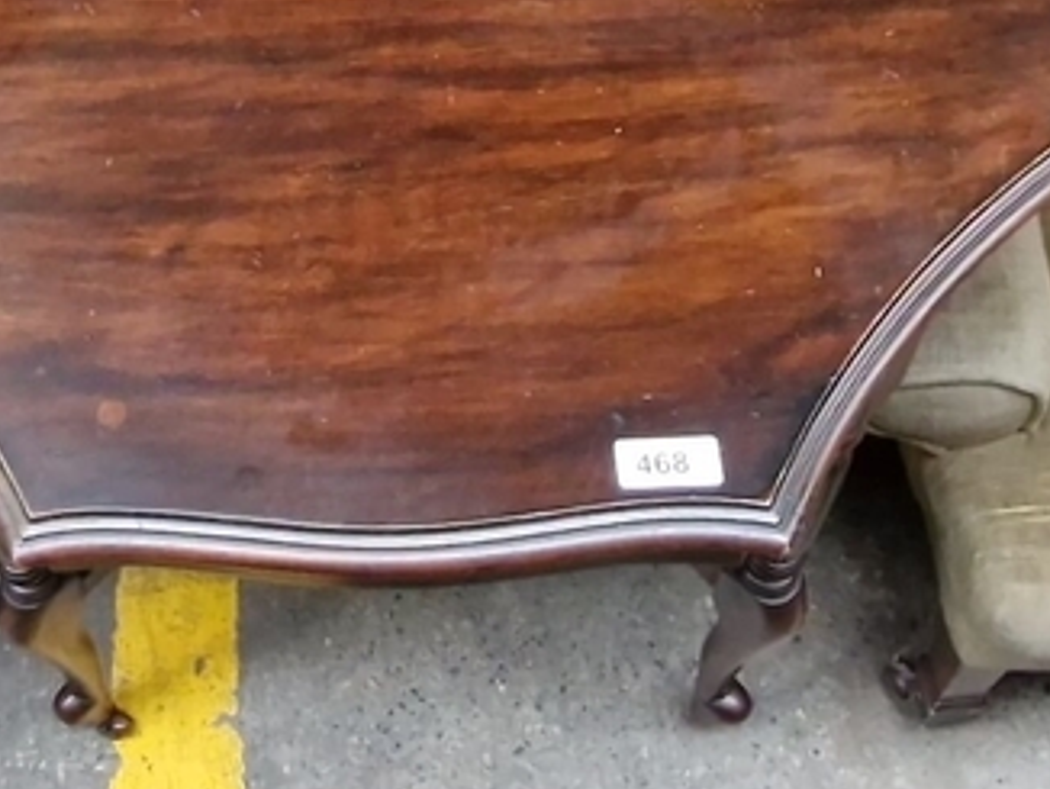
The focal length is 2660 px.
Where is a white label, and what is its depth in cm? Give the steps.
Position in the image: (668, 462)
Edge pixels: (616, 462), (719, 462)
Size in pixels = 719 - 616 = 103 px
Actual size ≈ 4.2 cm
Distance = focal length × actual size / size in pixels = 2660 × 4.2 / 103 = 108.5 cm
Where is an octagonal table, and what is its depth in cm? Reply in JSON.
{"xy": [410, 30], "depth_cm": 120.4}
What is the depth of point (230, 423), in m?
1.099
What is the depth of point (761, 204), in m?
1.150
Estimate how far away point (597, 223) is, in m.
1.144
